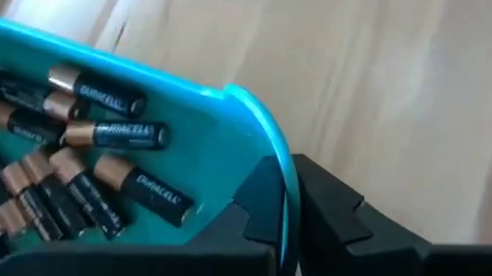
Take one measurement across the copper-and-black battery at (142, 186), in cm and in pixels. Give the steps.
True span ≈ 1.3 cm
Edges: (134, 200), (150, 174)
Span in the image = sqrt((150 - 134)^2 + (200 - 174)^2) = 31 px
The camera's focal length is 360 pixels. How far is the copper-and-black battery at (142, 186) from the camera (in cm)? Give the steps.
Distance = focal length * true span / span in the image = 360 * 1.3 / 31 = 15.1 cm
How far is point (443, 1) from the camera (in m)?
0.19
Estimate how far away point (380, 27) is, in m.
0.19
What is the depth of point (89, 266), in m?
0.04
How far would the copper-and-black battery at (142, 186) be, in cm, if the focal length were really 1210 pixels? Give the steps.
Distance = focal length * true span / span in the image = 1210 * 1.3 / 31 = 50.7 cm
